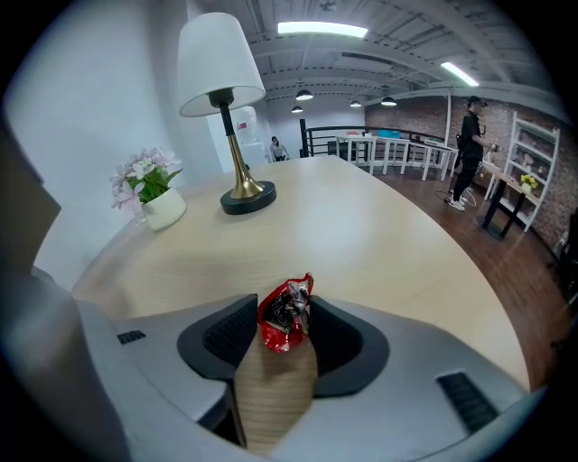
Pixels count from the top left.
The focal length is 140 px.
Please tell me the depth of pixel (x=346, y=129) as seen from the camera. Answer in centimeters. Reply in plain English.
Somewhere near 248.2 centimetres.
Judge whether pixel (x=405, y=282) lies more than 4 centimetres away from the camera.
yep
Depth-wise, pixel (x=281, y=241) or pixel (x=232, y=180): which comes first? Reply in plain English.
The closer one is pixel (x=281, y=241).
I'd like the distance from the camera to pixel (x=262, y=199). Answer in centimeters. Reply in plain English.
The depth is 26.0 centimetres.
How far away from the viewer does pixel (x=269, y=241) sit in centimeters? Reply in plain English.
Maybe 18.4 centimetres.
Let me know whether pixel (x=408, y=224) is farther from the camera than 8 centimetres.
yep
